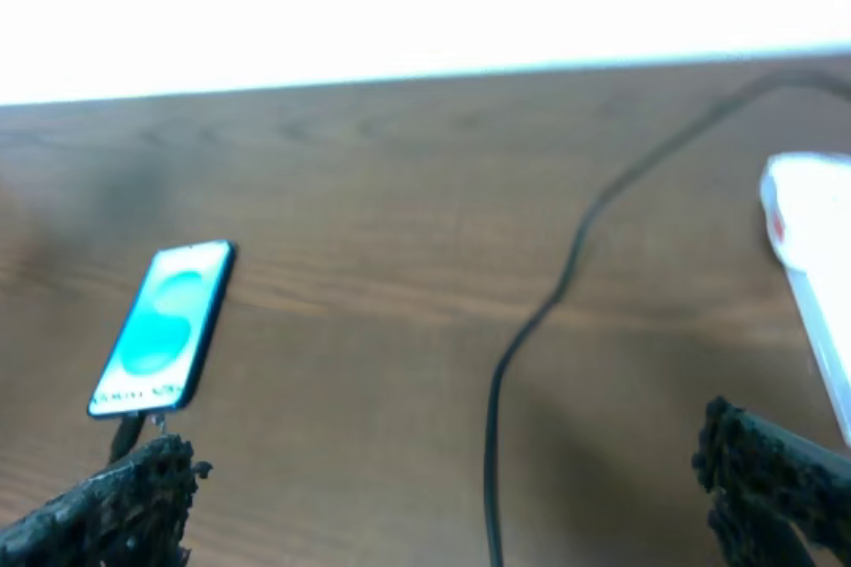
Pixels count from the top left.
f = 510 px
distance from fingertips to the narrow white power strip socket at (847, 233):
30.5 cm
distance from fingertips to the phone at (147, 385):
32.3 cm
